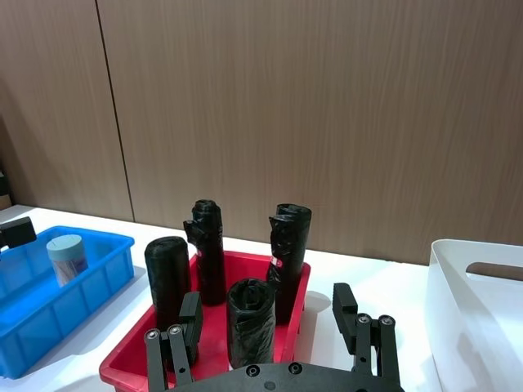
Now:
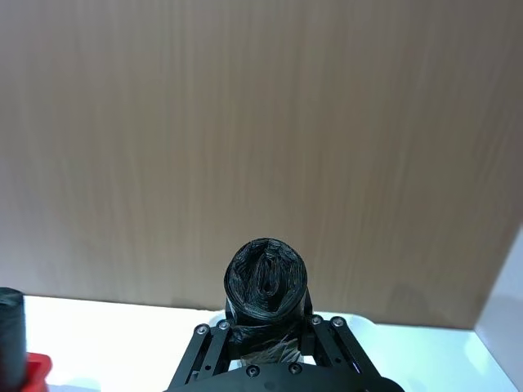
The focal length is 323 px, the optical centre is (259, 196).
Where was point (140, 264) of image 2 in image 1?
[341, 217]
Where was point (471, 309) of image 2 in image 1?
out of view
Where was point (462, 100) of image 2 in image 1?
out of view
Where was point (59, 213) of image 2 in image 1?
[284, 173]
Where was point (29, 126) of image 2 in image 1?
[276, 106]
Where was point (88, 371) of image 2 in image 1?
[315, 289]
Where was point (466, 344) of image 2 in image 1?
out of view
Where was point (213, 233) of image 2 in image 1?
[411, 190]
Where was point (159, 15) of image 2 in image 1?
[393, 13]
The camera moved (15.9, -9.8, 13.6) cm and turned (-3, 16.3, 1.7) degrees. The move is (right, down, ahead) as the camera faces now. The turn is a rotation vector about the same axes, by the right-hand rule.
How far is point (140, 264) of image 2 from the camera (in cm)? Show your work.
Match in image 1: (341, 217)
Lens distortion: small
Without the rotation = (341, 217) rotated by (3, -16.3, -1.7) degrees = (248, 199)
Parallax in x = 248 - 140 = 108 px
Pixels from centre = 248 - 259 = -11 px
Depth = (focal length × move right - pixels from centre × move ahead) / parallax = (323 × 15.9 - (-11) × 13.6) / 108 = (5135.7 - (-149.6)) / 108 = 5285.3 / 108 = 48.9 cm
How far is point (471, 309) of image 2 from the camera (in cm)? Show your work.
Match in image 1: out of view, so can't triangulate
Depth ≈ 48.7 cm
